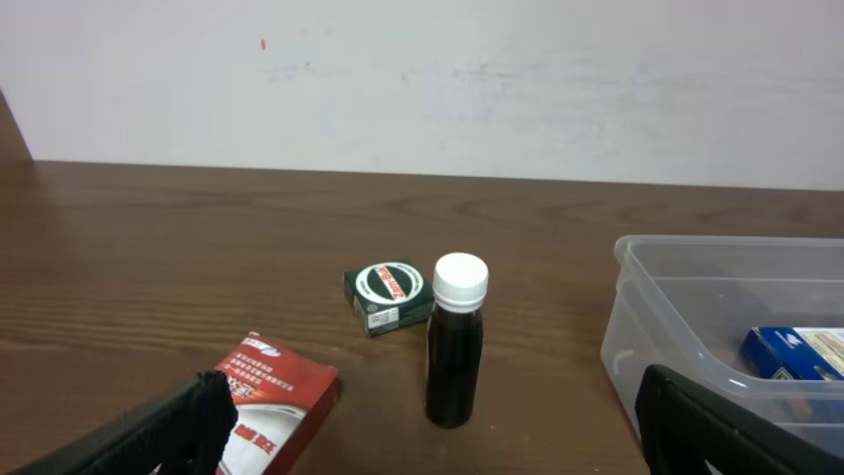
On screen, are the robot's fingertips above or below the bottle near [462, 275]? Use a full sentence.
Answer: In the picture, the robot's fingertips are below the bottle near [462, 275].
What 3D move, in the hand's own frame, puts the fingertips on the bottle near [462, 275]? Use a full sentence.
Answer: The gripper should go 2.0 cm to the right, 4.6 cm down and 12.6 cm forward.
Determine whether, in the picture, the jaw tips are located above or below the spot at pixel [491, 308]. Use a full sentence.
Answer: In the picture, the jaw tips are below the spot at pixel [491, 308].
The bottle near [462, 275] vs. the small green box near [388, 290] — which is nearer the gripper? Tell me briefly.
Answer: The bottle is nearest.
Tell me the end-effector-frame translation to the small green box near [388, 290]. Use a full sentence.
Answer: Go 3.0 cm to the left, 12.0 cm down and 22.4 cm forward.
